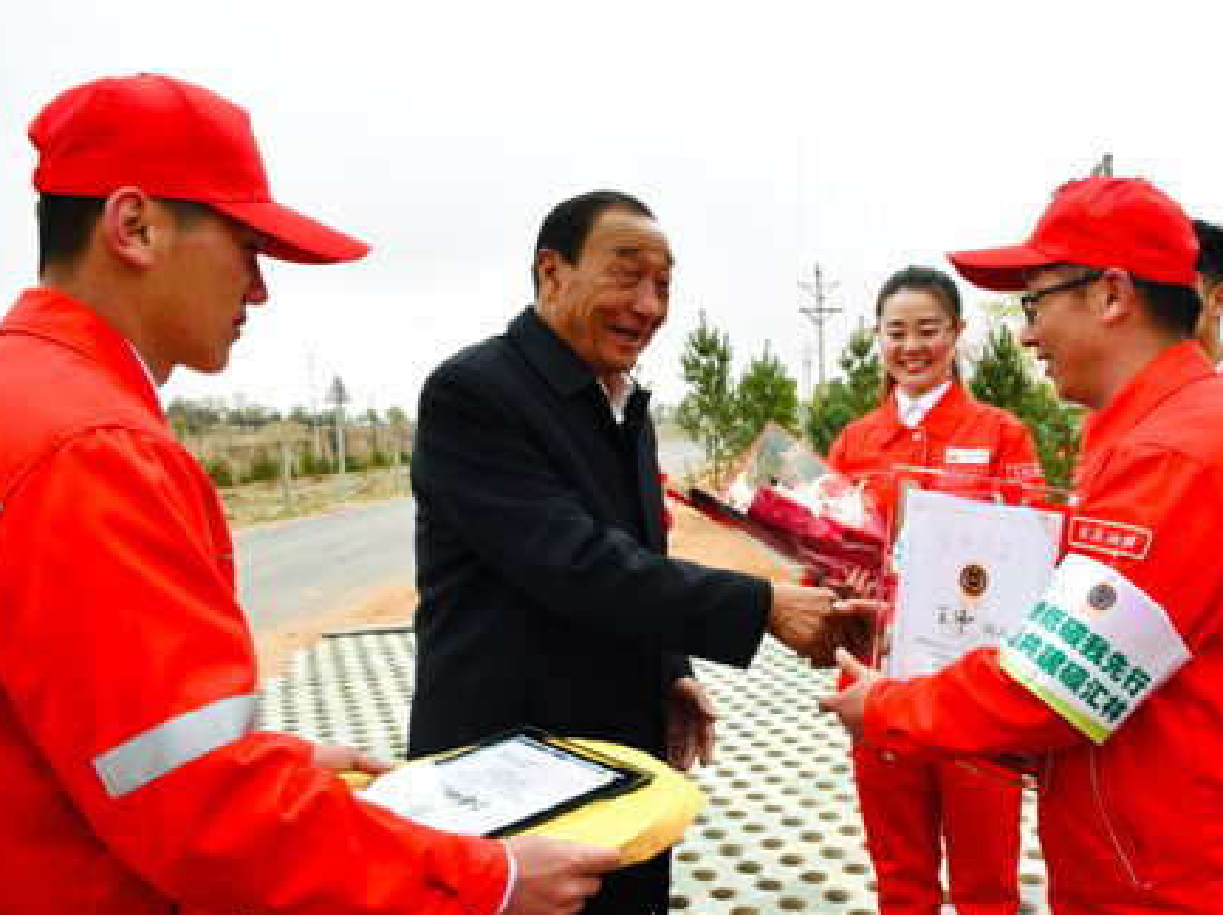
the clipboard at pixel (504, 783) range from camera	103 cm
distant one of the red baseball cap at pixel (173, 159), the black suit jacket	The black suit jacket
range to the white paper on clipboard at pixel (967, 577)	117 cm
